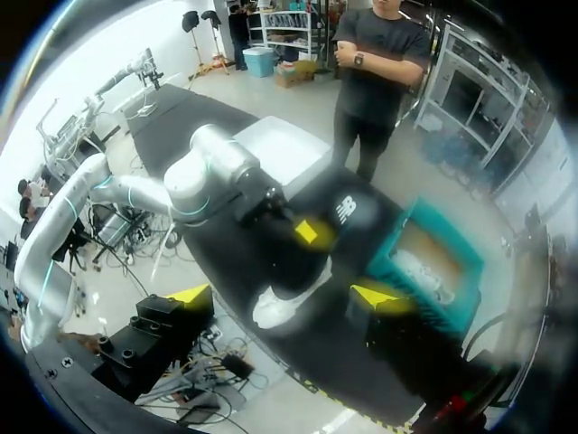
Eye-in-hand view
Q: Is the point at <268, 344> in excess of 0.35 m from the lens? True or false?
A: True
Q: Is the point at <359, 270> in excess of 1 m from the lens? True or false?
A: False
Q: Is the point at <321, 154> in excess of 0.5 m from the lens? True or false?
A: True
Q: Is the point at <376, 71> in excess of 0.3 m from the lens? True or false?
A: True
Q: Is the point at <350, 68> in excess of 1.2 m from the lens? True or false?
A: False
Q: Is the point at <402, 121> in excess of 4 m from the lens? True or false?
A: False
Q: Can you tell how far the point at <281, 279> is from the camera? A rough figure will do.
A: 0.35 m
Q: Distance from the point at <268, 344> to the point at <402, 121>? A rough figure will do.
A: 3.08 m
